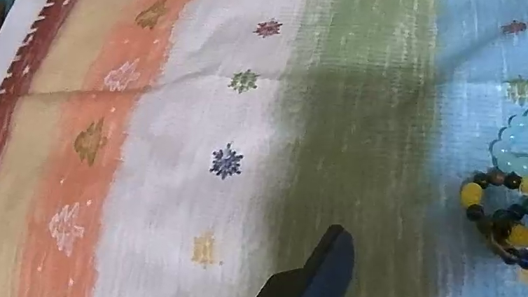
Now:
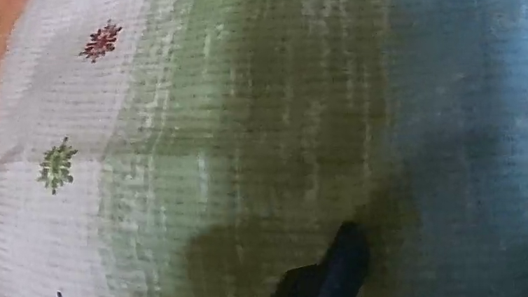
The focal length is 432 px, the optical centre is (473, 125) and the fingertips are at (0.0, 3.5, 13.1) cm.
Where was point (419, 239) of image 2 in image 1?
[441, 129]
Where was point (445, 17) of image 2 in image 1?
[462, 44]
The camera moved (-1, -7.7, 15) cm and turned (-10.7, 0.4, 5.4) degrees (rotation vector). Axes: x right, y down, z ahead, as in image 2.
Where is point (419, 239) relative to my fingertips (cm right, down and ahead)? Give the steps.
In image 1: (441, 129)
Lens distortion: small
Corrected for the turn = (441, 129) rotated by (10.7, -0.4, -5.4) degrees = (434, 51)
Shift in y = 51 - 239 = -188 px
Pixels from centre = 51 - 125 = -74 px
Depth = (focal length × move down - pixels from centre × move ahead) / shift = (432 × (-7.7) - (-74) × 15) / (-188) = (-3326.4 - (-1110)) / (-188) = -2216.4 / (-188) = 11.8 cm
Right of the camera = (x - centre x) × depth / focal length = (419 - 473) × 11.8 / 432 = -1.5 cm
Down from the camera = (y - centre y) × depth / focal length = (239 - 125) × 11.8 / 432 = 3.1 cm
From the fingertips = (right, down, depth) - fingertips = (-1.5, 3.1, 11.8) - (0.0, 3.5, 13.1) = (-1.5, -0.4, -1.3) cm
Would the fingertips close on that exact spot? yes
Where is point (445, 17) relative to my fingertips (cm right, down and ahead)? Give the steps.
In image 1: (462, 44)
Lens distortion: small
Corrected for the turn = (462, 44) rotated by (10.7, -0.4, -5.4) degrees = (446, -42)
Shift in y = -42 - 17 = -59 px
Pixels from centre = -42 - 125 = -167 px
Depth = (focal length × move down - pixels from centre × move ahead) / shift = (432 × (-7.7) - (-167) × 15) / (-59) = (-3326.4 - (-2505)) / (-59) = -821.4 / (-59) = 13.9 cm
Right of the camera = (x - centre x) × depth / focal length = (445 - 473) × 13.9 / 432 = -0.9 cm
Down from the camera = (y - centre y) × depth / focal length = (17 - 125) × 13.9 / 432 = -3.5 cm
From the fingertips = (right, down, depth) - fingertips = (-0.9, -3.5, 13.9) - (0.0, 3.5, 13.1) = (-0.9, -7.0, 0.8) cm
Would the fingertips close on that exact spot? no
